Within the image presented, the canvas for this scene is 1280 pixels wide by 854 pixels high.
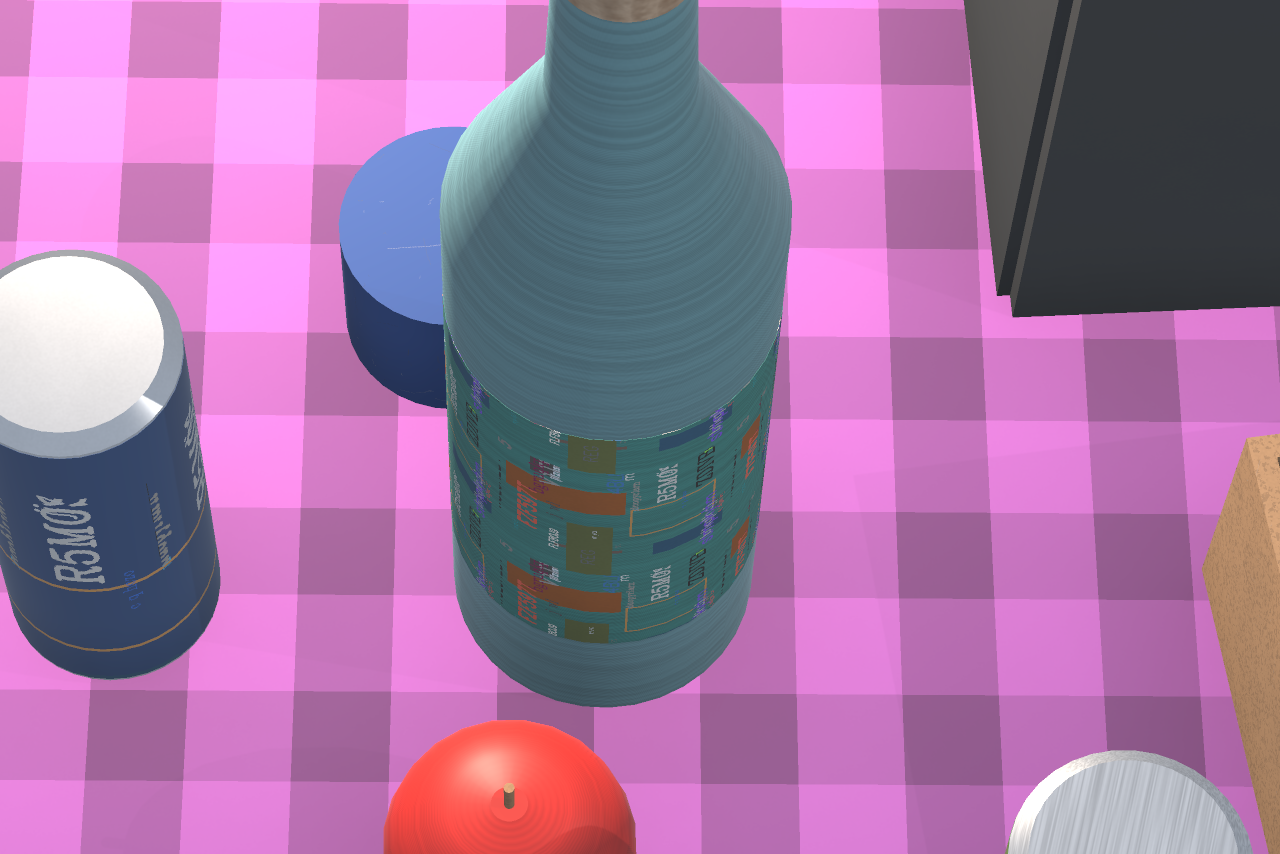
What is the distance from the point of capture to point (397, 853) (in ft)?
3.213

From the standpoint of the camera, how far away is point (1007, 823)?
40.56 inches

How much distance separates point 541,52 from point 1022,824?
323mm

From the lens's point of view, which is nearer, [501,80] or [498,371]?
[498,371]

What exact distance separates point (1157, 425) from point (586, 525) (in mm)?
200

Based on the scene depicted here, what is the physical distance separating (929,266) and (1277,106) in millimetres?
128

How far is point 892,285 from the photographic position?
1098 millimetres

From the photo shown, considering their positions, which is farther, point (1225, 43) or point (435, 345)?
point (435, 345)

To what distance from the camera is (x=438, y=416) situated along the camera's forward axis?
1.078m

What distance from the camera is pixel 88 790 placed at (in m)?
1.028

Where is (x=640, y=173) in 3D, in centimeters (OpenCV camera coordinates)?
(0.0, -5.2, 84.4)

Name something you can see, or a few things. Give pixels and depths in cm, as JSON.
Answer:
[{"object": "can", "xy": [100, 468], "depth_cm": 93.3}]

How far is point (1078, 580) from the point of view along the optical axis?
3.480 feet

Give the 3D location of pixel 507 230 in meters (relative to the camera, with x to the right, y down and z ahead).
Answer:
(-0.028, -0.041, 0.866)

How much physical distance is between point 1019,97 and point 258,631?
0.768ft

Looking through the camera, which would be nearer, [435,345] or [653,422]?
[653,422]

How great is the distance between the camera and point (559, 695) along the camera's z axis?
1.039 meters

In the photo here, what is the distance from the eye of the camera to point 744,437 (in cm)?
94.0
